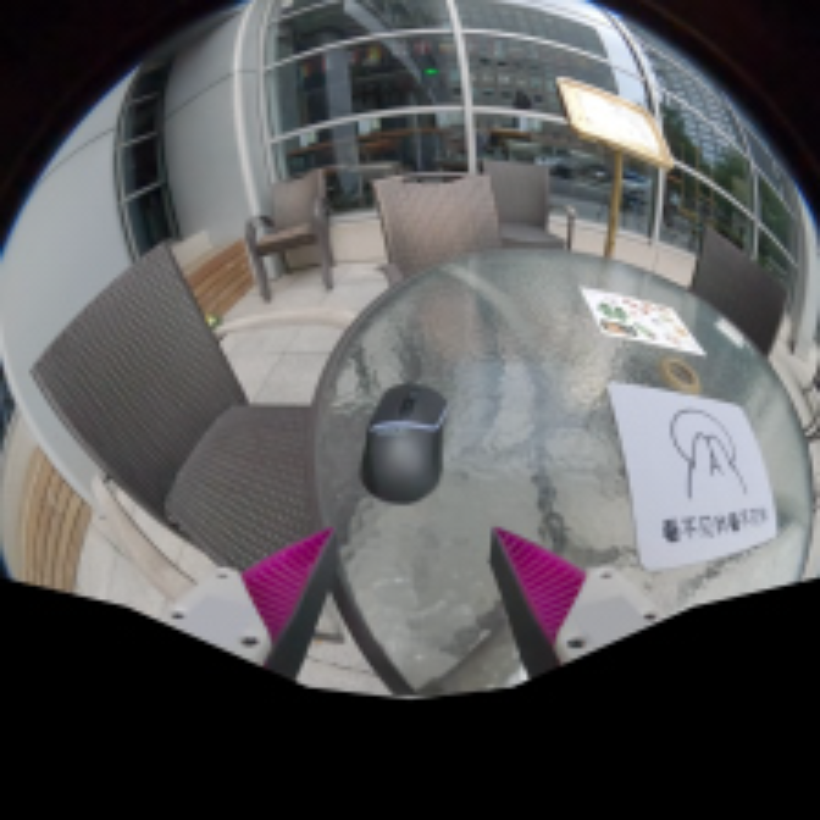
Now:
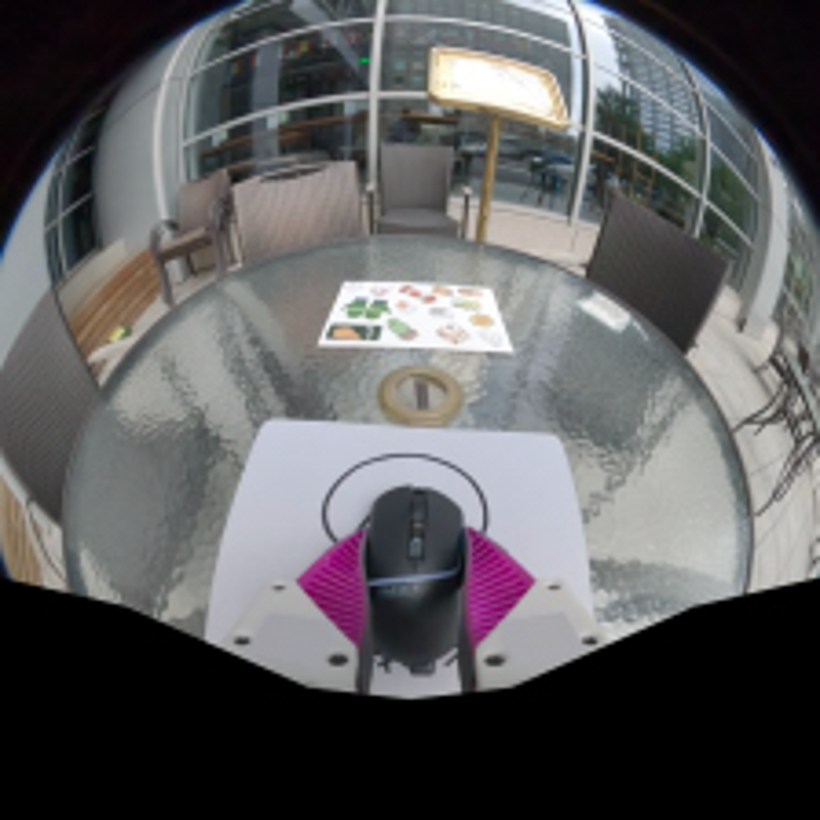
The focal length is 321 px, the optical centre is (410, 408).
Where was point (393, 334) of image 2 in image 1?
[643, 334]
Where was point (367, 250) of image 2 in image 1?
[571, 263]
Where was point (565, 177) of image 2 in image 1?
[643, 199]
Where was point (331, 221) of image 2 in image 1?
[473, 229]
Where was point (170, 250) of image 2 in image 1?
[267, 245]
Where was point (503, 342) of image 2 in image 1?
[697, 348]
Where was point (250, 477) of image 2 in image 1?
[624, 422]
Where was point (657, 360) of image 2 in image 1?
[762, 369]
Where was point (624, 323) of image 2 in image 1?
[741, 342]
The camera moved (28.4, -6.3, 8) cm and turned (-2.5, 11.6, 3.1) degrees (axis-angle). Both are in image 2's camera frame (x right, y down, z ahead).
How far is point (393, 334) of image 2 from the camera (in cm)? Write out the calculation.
Match in image 1: (643, 334)
Lens distortion: too large to triangulate
Depth ~ 35.8 cm
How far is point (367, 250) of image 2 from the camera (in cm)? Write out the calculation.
Match in image 1: (571, 263)
Lens distortion: too large to triangulate
Depth ~ 53.2 cm
